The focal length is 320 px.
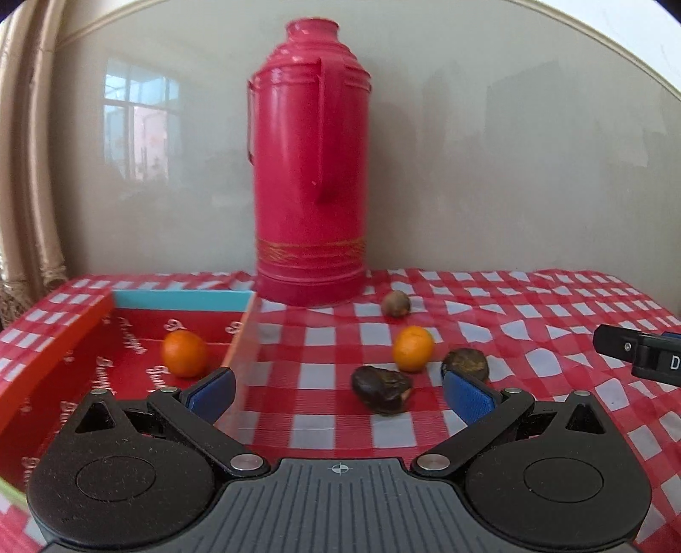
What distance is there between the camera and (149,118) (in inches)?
16.38

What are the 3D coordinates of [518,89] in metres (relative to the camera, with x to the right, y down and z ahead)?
(0.310, -0.353, 0.402)

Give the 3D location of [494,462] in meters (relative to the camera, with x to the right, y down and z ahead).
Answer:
(0.034, 0.037, 0.056)

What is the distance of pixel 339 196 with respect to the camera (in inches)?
13.32

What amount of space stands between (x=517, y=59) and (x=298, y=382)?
60.9 centimetres

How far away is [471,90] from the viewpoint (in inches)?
16.14

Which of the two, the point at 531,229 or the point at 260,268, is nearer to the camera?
the point at 260,268

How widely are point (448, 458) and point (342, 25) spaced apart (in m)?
0.554

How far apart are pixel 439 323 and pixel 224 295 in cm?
22.8

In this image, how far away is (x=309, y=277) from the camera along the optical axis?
367 mm

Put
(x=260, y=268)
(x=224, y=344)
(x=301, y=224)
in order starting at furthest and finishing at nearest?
1. (x=260, y=268)
2. (x=301, y=224)
3. (x=224, y=344)

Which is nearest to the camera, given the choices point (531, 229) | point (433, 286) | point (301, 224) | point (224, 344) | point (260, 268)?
point (224, 344)

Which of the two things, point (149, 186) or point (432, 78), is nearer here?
point (432, 78)

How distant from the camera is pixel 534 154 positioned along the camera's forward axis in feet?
1.465

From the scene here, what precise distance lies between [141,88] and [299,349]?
528mm

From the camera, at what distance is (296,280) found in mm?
368

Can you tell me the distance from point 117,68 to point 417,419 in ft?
2.347

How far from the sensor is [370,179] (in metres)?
0.472

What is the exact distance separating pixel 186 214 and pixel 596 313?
26.64 inches

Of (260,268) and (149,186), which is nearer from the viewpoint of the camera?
(260,268)

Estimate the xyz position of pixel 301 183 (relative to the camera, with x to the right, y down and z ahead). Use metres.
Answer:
(-0.040, -0.117, 0.324)

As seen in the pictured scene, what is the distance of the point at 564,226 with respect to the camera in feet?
1.625

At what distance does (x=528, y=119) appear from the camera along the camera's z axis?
422mm
